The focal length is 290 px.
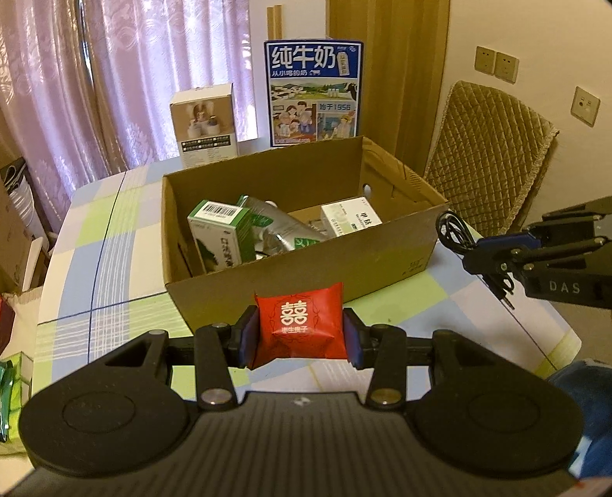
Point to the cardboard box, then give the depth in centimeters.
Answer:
(307, 264), 28.7 centimeters

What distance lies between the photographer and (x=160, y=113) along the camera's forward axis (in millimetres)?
1261

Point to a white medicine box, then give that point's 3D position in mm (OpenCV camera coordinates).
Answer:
[352,221], at (64, -37, 397)

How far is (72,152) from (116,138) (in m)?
0.279

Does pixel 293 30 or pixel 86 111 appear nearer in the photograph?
pixel 293 30

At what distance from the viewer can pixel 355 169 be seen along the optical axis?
0.501m

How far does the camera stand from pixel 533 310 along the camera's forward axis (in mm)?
342

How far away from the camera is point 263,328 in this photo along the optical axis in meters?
0.137

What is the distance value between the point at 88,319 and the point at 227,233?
294 millimetres

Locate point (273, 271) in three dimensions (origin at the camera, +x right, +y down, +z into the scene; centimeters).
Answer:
(-3.0, 2.2, 27.3)

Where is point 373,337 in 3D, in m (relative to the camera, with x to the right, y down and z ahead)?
(0.026, 0.034, 0.105)

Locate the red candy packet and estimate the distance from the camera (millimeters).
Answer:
(300, 324), 136 millimeters

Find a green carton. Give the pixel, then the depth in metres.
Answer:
[224, 239], 0.264 metres

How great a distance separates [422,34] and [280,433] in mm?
1081

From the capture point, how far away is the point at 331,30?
0.624m

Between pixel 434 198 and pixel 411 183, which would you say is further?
pixel 411 183

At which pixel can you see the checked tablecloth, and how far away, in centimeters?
(113,245), 45.1 centimeters

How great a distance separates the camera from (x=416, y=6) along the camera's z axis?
635 millimetres

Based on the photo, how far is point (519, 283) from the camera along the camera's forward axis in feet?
1.256

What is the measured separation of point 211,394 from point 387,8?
0.971 meters

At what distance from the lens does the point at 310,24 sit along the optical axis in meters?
0.681

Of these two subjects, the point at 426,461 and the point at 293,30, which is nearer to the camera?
the point at 426,461
